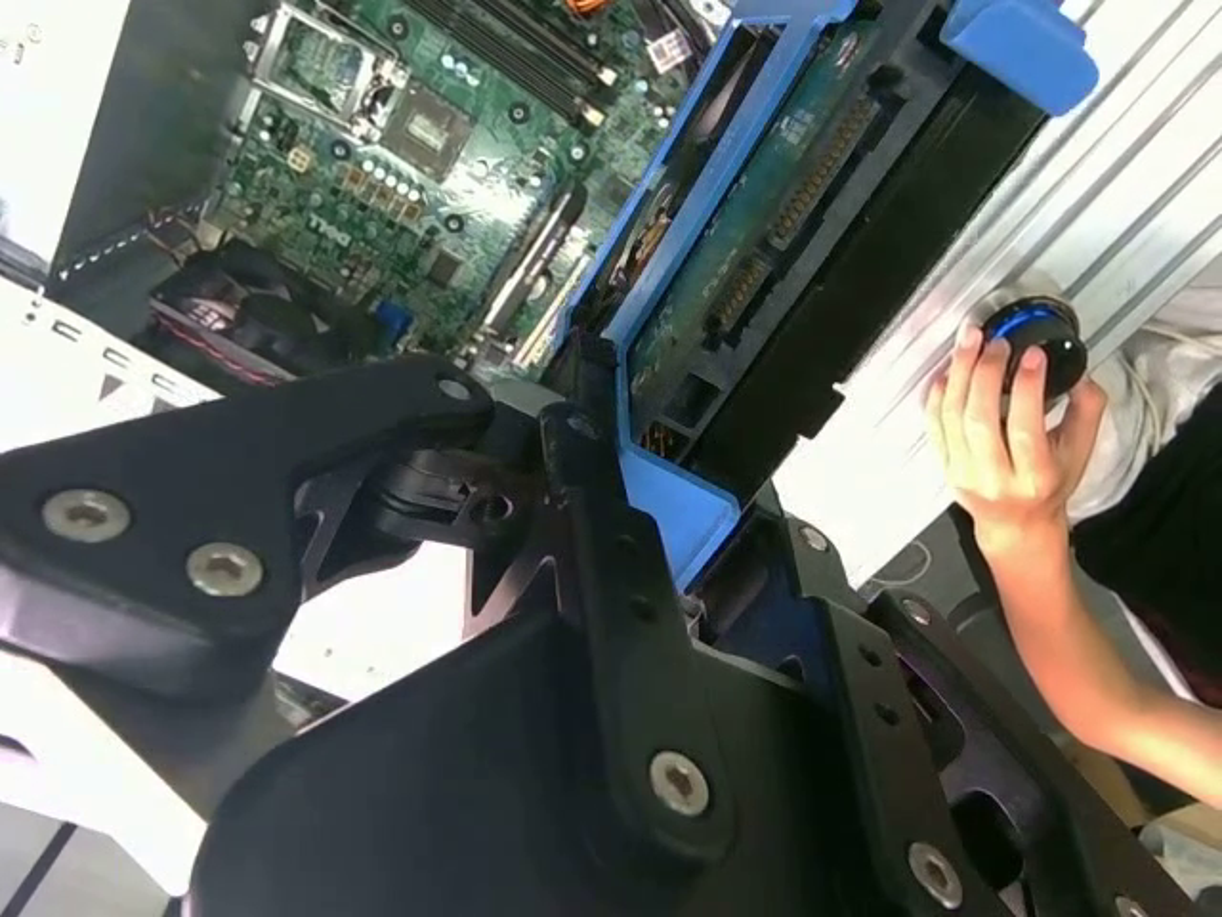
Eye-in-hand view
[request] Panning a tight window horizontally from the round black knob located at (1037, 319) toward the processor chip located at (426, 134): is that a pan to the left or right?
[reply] Left
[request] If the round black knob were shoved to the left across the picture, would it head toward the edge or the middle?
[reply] The middle
